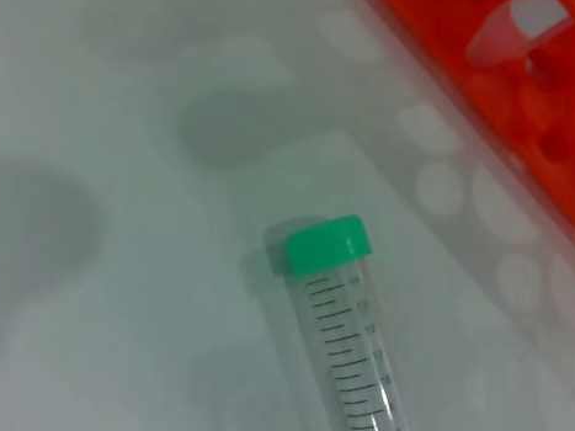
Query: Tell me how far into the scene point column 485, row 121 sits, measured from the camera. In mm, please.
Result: 229 mm
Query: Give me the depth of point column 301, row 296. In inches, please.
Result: 7.6 in
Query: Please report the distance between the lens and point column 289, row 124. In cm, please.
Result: 20.2 cm
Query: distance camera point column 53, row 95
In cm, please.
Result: 17.8 cm
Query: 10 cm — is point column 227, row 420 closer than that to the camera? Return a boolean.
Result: false
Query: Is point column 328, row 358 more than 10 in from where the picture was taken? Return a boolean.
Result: false
